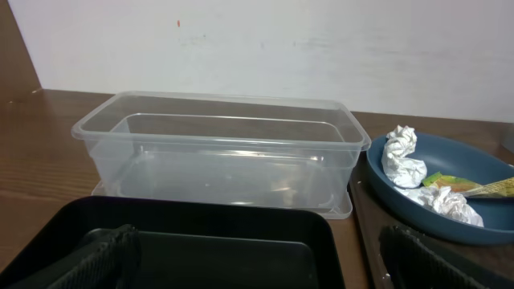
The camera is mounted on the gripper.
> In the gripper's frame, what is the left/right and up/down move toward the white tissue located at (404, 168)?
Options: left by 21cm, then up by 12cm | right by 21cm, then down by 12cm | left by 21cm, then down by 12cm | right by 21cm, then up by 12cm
right by 21cm, then down by 12cm
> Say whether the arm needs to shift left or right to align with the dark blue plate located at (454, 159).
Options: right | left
right
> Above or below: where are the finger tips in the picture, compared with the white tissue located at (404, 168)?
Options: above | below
below
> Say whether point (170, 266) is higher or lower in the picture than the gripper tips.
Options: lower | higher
lower
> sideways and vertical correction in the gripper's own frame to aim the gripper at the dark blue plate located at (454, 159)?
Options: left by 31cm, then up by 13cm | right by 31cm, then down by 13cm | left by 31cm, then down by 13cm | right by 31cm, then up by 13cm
right by 31cm, then down by 13cm
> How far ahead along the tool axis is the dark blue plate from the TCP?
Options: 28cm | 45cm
28cm
